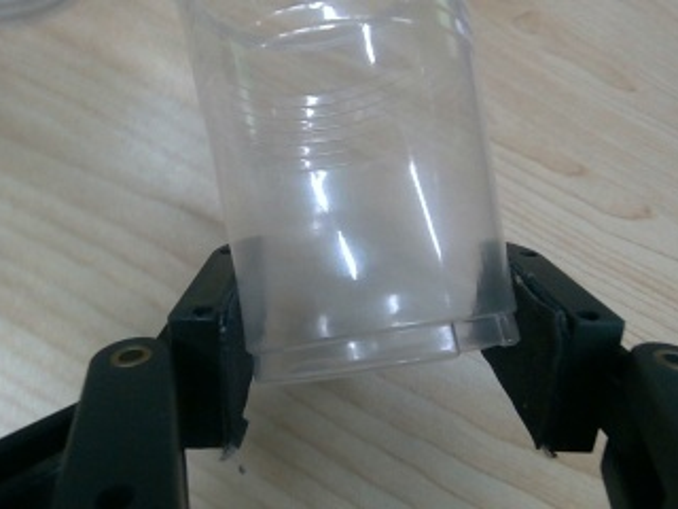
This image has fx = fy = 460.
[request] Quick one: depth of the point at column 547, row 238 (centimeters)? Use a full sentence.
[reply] From where the picture was taken, the point at column 547, row 238 is about 18 cm away.
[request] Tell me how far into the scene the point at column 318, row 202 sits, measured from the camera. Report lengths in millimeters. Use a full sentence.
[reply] The point at column 318, row 202 appears at a camera distance of 73 mm.
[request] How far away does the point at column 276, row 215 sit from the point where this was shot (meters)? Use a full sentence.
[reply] The distance from the camera to the point at column 276, row 215 is 0.07 m.
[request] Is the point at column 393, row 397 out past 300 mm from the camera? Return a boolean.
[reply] False
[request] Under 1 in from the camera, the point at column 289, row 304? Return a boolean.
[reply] False
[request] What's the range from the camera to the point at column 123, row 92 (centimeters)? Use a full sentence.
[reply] Relative to the camera, the point at column 123, row 92 sits at a depth of 15 cm.
